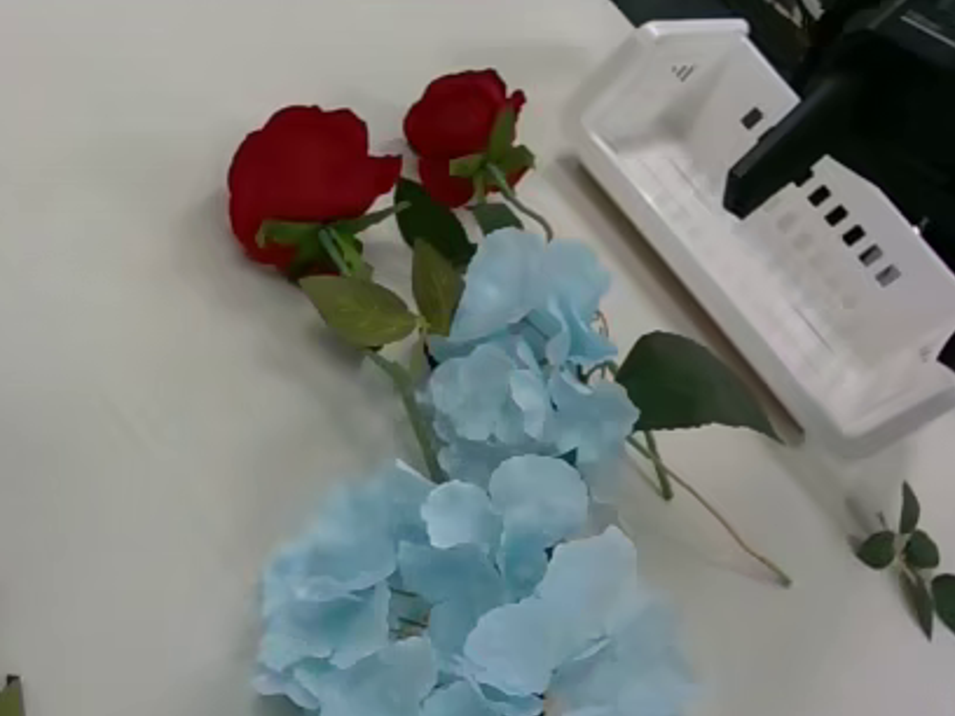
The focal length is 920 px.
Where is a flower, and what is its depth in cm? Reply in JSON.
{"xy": [291, 162], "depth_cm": 45.2}
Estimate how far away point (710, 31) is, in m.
0.786
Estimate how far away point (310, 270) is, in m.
0.480
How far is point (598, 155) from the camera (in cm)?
72.9
